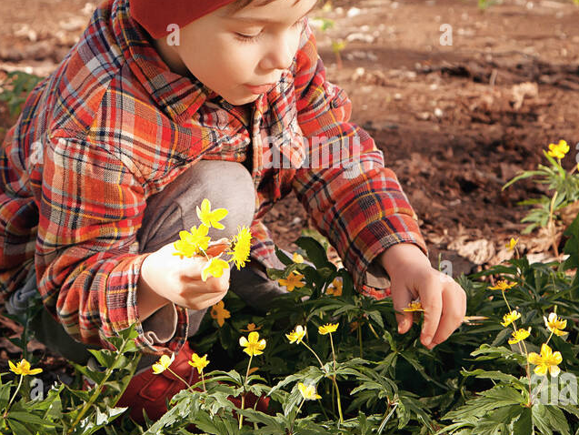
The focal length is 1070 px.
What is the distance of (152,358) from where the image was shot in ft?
8.65

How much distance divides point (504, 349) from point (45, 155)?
1.10 m

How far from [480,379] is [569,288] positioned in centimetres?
34

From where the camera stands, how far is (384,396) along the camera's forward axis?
2.35 meters

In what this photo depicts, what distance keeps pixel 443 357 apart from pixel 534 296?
0.87 feet

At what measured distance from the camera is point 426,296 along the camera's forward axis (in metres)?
2.38

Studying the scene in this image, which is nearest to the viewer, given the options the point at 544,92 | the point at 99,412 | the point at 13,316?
the point at 99,412

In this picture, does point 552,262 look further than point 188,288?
Yes

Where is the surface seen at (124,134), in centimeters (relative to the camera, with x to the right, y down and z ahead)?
(-37, -19, 241)

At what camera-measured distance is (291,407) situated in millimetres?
2198

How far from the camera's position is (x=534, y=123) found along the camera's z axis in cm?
456

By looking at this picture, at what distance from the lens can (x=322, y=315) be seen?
255 centimetres

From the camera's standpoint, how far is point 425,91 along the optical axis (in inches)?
194

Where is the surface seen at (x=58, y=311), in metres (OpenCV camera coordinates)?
(-0.52, 0.21, 2.44)

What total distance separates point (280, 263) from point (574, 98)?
87.2 inches

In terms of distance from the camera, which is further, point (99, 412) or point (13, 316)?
point (13, 316)

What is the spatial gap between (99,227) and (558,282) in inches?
47.2

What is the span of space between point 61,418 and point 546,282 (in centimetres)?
121

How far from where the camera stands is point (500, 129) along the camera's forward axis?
450 centimetres

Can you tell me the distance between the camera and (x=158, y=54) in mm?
2504

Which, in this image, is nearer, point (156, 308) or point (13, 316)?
point (156, 308)

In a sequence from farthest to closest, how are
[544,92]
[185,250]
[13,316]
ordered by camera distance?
[544,92] > [13,316] > [185,250]

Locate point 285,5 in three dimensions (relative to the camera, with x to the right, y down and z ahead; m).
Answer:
(-0.01, -0.45, 2.27)
